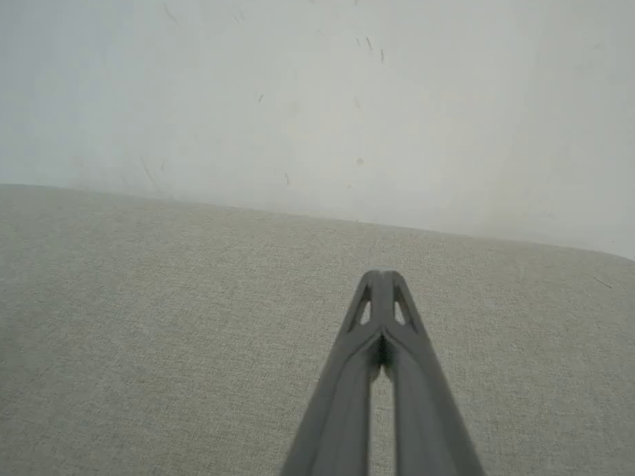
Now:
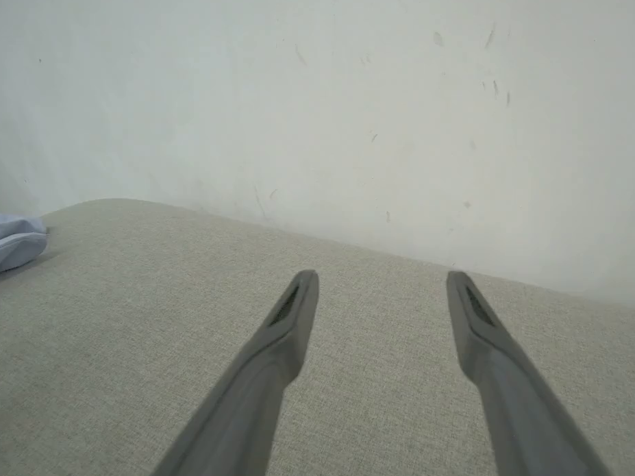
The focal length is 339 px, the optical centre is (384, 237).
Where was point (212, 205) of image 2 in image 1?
[98, 183]
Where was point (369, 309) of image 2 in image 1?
[260, 260]
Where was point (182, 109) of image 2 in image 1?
[47, 78]
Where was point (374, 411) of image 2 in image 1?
[258, 342]
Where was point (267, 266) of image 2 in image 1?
[155, 233]
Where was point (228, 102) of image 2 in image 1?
[99, 67]
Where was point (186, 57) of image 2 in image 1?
[44, 20]
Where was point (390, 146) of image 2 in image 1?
[280, 107]
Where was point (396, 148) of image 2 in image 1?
[285, 108]
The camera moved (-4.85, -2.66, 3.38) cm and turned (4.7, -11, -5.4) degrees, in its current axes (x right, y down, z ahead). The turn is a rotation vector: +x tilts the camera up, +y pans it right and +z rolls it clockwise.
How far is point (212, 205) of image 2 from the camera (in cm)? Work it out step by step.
Match in image 1: (98, 183)
Lens distortion: too large to triangulate
Estimated depth: about 70.8 cm
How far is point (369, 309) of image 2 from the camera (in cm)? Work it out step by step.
Match in image 1: (260, 260)
Lens distortion: small
With the camera's turn undone = (260, 260) rotated by (-4.7, 11, 5.4) degrees = (326, 278)
Disparity in x = 326 - 369 = -43 px
Pixels from centre = 326 - 384 = -58 px
Depth = (focal length * move right - pixels from centre * move ahead) / disparity = (339 * (-4.85) - (-58) * 3.38) / (-43) = (-1644.15 - (-196.04)) / (-43) = -1448.11 / (-43) = 33.7 cm
